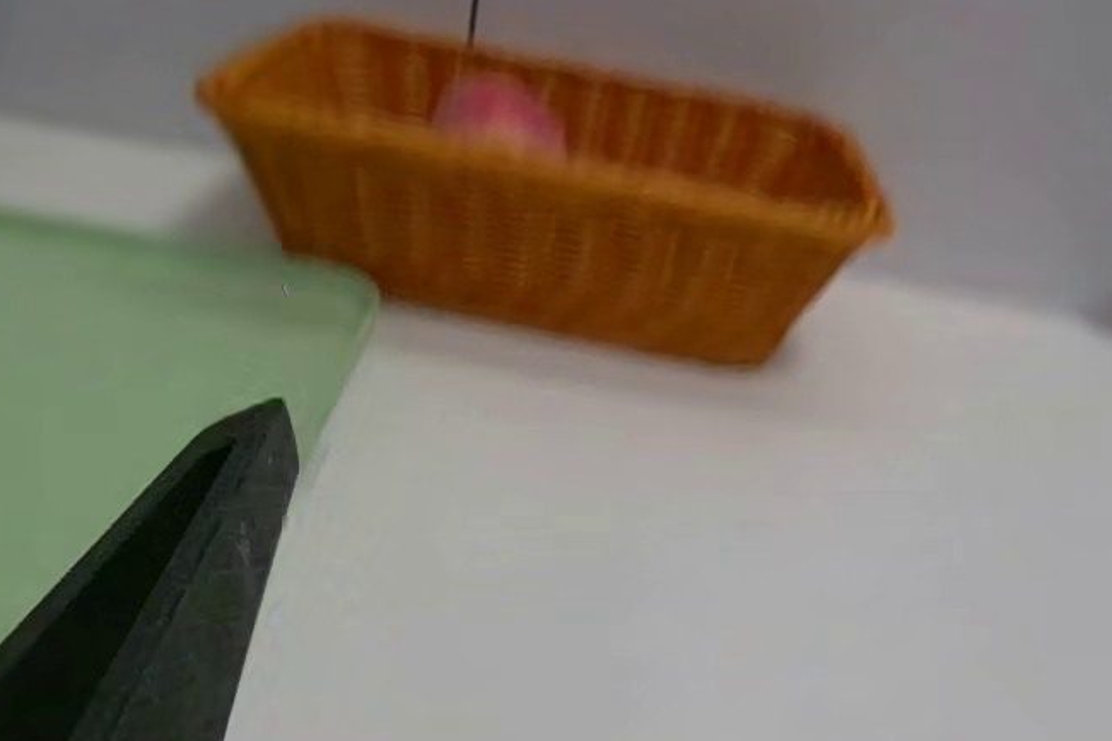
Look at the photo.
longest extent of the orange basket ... 0.252 metres.
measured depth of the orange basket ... 0.449 metres.
